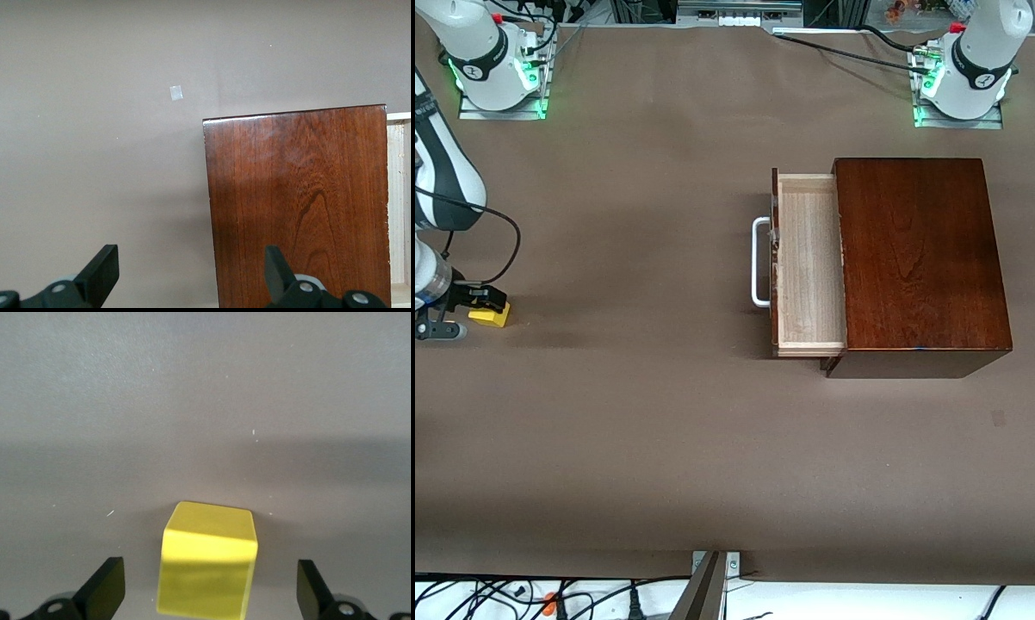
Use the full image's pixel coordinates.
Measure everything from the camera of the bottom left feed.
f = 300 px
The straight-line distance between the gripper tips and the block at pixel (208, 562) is 1.0 cm.
